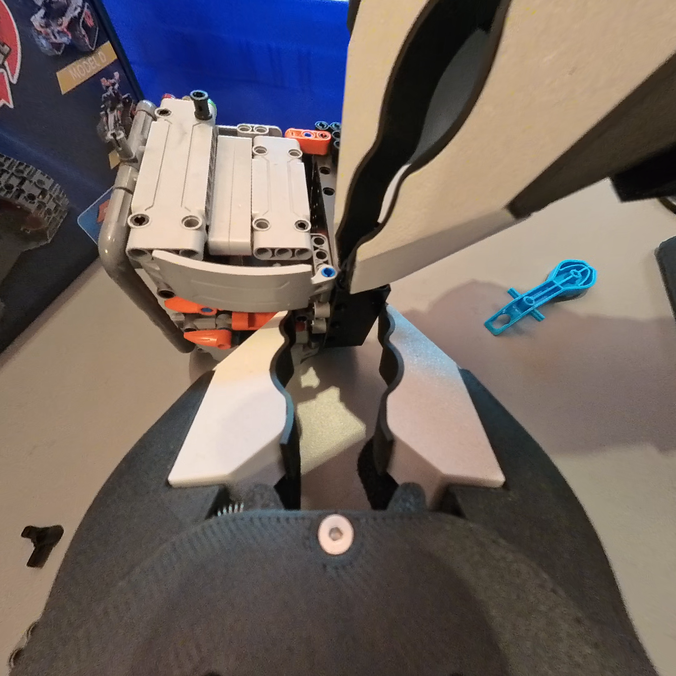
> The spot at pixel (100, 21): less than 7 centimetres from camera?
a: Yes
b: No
b
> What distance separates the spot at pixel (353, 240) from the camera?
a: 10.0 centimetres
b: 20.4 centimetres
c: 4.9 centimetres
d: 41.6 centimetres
a
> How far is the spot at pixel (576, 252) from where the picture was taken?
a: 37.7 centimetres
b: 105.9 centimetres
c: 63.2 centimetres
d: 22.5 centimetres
d
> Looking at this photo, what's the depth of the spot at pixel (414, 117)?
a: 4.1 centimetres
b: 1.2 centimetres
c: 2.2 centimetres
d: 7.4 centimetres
d
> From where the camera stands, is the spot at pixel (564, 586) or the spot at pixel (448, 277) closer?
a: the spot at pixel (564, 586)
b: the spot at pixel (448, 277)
a
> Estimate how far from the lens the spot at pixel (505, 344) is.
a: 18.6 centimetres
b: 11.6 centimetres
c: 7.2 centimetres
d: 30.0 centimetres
a
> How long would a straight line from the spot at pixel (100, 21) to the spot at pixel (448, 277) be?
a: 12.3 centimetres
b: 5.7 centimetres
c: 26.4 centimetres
c
